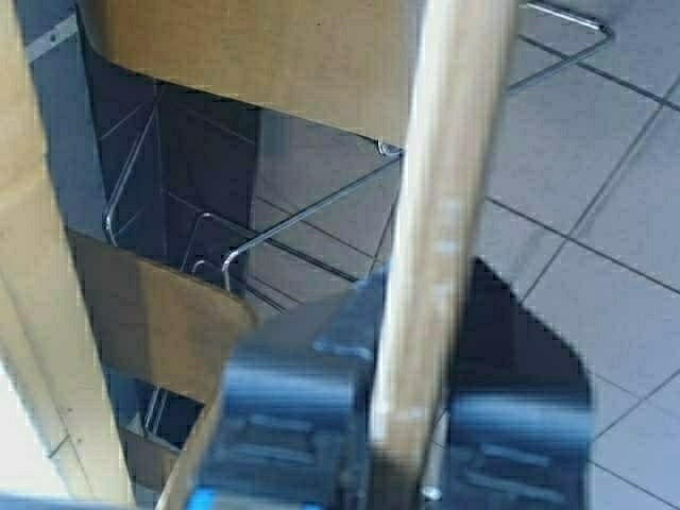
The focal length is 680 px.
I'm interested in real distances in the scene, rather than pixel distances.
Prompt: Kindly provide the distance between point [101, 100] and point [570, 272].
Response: About 81.9 cm apart.

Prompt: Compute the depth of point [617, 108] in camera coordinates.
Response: About 79.3 cm.

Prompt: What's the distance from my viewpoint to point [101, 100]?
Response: It's roughly 115.5 cm from the lens.

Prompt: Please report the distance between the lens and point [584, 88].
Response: Somewhere near 79.1 cm.

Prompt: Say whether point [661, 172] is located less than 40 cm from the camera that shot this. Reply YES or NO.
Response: NO.

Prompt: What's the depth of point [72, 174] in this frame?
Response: Point [72, 174] sits about 117.2 cm away.

